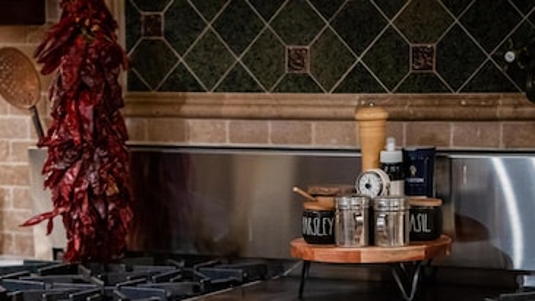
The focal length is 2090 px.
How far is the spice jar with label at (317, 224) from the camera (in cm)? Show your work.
Endpoints: (317, 198), (318, 245)
Real size ≈ 10.8 cm
Size in the image = sqrt((318 - 317)^2 + (245 - 198)^2) = 47 px
Distance from the camera = focal length * real size / size in the image = 2090 * 10.8 / 47 = 480.3 cm
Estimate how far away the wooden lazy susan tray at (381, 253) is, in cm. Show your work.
Endpoints: (290, 253), (450, 249)
Real size ≈ 35.8 cm
Size in the image = sqrt((450 - 290)^2 + (253 - 249)^2) = 160 px
Distance from the camera = focal length * real size / size in the image = 2090 * 35.8 / 160 = 467.6 cm
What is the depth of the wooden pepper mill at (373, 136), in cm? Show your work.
Endpoints: (367, 102), (376, 167)
Real size ≈ 15.7 cm
Size in the image = sqrt((376 - 367)^2 + (167 - 102)^2) = 66 px
Distance from the camera = focal length * real size / size in the image = 2090 * 15.7 / 66 = 497.2 cm
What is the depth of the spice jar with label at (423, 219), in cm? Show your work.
Endpoints: (424, 196), (424, 241)
Real size ≈ 10.3 cm
Size in the image = 241 - 196 = 45 px
Distance from the camera = focal length * real size / size in the image = 2090 * 10.3 / 45 = 478.4 cm
